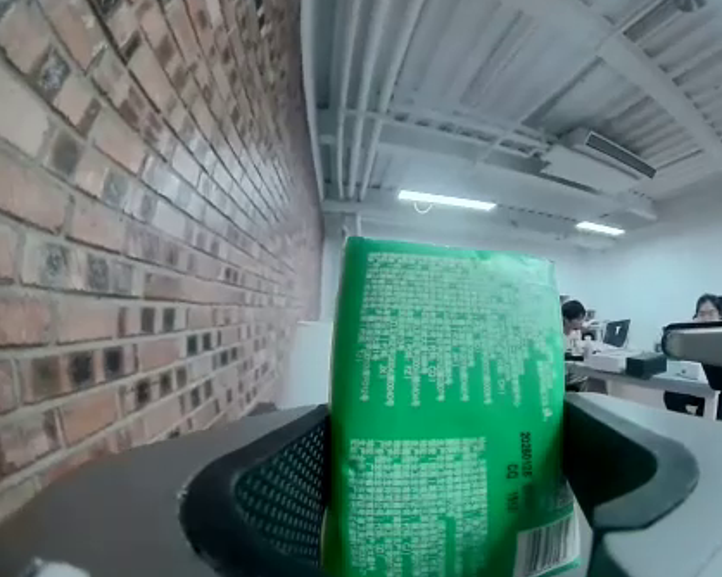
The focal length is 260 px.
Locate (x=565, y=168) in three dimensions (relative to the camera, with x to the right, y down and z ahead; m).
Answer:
(1.980, -1.217, 1.889)

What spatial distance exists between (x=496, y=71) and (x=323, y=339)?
216.0 cm

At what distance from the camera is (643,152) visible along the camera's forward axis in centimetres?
152.6

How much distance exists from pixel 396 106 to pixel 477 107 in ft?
2.422

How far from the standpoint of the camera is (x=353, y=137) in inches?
79.15

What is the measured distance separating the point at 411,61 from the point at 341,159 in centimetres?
107.8

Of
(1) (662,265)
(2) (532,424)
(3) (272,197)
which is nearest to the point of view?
(2) (532,424)

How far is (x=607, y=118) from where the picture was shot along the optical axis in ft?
4.518

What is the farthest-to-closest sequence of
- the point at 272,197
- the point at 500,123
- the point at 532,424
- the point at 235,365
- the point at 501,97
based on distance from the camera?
1. the point at 500,123
2. the point at 501,97
3. the point at 272,197
4. the point at 235,365
5. the point at 532,424

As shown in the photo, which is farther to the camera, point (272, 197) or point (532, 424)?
point (272, 197)

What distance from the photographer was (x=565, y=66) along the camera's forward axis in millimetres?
1101

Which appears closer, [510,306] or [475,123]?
[510,306]

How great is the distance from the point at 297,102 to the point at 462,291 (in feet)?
5.380

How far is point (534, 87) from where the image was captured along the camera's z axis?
1.411m

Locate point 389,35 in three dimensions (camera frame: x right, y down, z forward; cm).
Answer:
(6.4, -162.9, 126.7)

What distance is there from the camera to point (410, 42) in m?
1.386

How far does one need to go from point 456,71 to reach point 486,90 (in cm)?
30.6

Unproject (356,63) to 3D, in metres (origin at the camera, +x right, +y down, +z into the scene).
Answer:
(-0.137, -1.611, 1.543)

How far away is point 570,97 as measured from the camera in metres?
1.349

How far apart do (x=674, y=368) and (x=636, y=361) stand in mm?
258

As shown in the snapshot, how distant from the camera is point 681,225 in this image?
6.258 ft

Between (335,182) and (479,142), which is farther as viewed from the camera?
(335,182)

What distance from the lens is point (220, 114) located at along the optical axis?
1.918 feet
